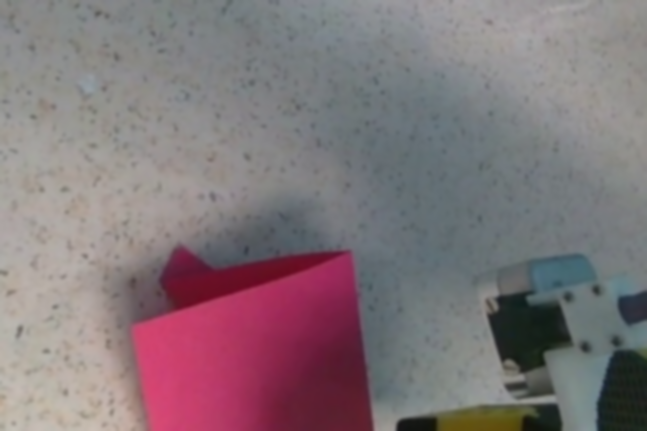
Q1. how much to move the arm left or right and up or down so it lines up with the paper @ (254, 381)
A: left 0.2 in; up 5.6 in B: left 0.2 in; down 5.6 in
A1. B

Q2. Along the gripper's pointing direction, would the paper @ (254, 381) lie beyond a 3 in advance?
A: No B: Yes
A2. B

